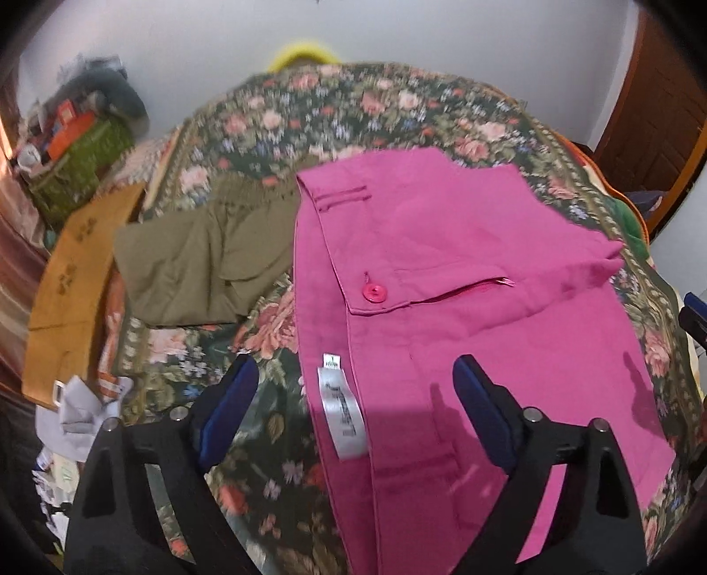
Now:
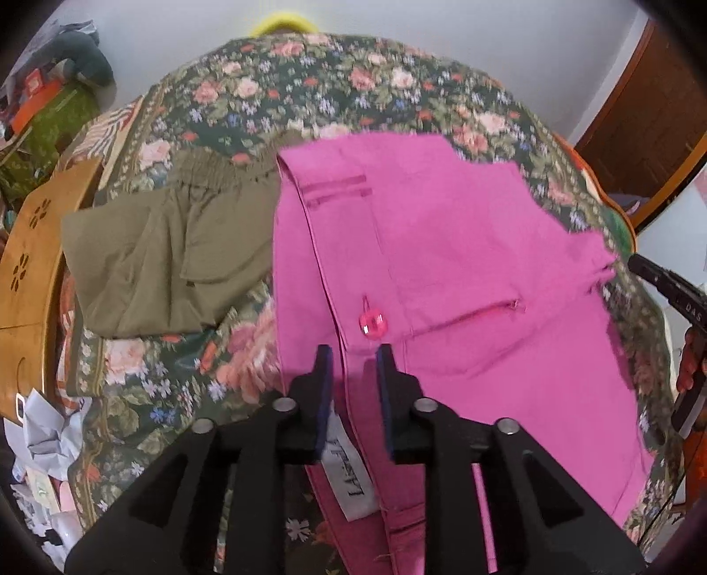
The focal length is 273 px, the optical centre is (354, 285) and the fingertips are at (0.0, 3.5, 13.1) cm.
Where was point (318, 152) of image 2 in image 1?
[327, 170]
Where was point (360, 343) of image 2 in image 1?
[363, 306]
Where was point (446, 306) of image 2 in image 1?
[438, 281]
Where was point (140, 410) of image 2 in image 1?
[176, 386]
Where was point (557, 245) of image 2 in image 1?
[550, 234]
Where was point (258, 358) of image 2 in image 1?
[277, 326]
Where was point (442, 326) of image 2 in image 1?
[435, 297]
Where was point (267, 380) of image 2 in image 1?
[281, 340]
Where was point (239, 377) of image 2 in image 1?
[262, 342]
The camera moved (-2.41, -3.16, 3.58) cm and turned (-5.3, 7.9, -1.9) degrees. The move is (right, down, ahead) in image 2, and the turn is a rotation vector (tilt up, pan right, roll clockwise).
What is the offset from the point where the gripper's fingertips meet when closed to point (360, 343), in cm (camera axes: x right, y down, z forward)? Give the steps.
Match in image 1: (363, 306)
Lens distortion: small
Without the rotation = (363, 306) rotated by (5.3, -7.9, 1.9) degrees = (325, 280)
Parallax in y = 280 - 343 = -63 px
Pixels from centre = 280 - 285 = -5 px
Depth = (focal length × move down - pixels from centre × move ahead) / parallax = (273 × (-3.16) - (-5) × 3.58) / (-63) = (-862.68 - (-17.9)) / (-63) = -844.78 / (-63) = 13.4 cm
Right of the camera = (x - centre x) × depth / focal length = (360 - 354) × 13.4 / 273 = 0.3 cm
Down from the camera = (y - centre y) × depth / focal length = (343 - 285) × 13.4 / 273 = 2.8 cm
Offset = (right, down, depth) - fingertips = (0.3, 2.8, 13.4) - (0.0, 3.5, 13.1) = (0.3, -0.7, 0.3) cm
Between the fingers? yes
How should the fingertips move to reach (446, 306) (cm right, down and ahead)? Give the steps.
Match in image 1: (438, 281)
Lens distortion: small
Without the rotation = (438, 281) rotated by (5.3, -7.9, 1.9) degrees = (399, 258)
Parallax in y = 258 - 306 = -48 px
Pixels from centre = 258 - 285 = -27 px
Depth = (focal length × move down - pixels from centre × move ahead) / parallax = (273 × (-3.16) - (-27) × 3.58) / (-48) = (-862.68 - (-96.66)) / (-48) = -766.02 / (-48) = 16.0 cm
Right of the camera ≈ 5.7 cm
Down from the camera ≈ 1.3 cm
Offset = (right, down, depth) - fingertips = (5.7, 1.3, 16.0) - (0.0, 3.5, 13.1) = (5.7, -2.2, 2.9) cm
Between the fingers? no
